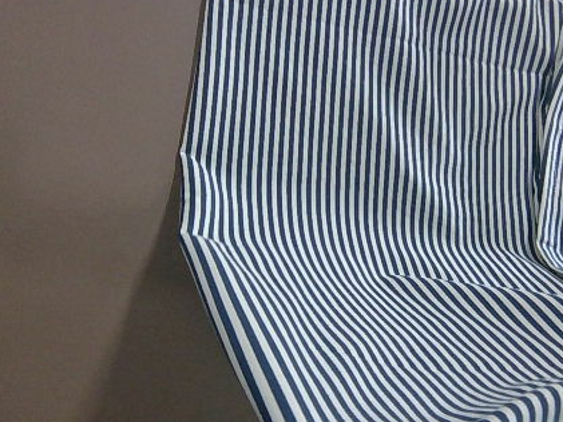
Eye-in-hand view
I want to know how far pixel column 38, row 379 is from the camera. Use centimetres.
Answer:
32 centimetres
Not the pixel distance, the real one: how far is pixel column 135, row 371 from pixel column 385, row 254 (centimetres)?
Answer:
15 centimetres
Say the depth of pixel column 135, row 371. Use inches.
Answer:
13 inches
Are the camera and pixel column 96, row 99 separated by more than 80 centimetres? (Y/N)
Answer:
N
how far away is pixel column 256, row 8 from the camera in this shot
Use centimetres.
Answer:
37 centimetres
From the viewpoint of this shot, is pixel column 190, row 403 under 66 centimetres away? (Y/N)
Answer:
Y
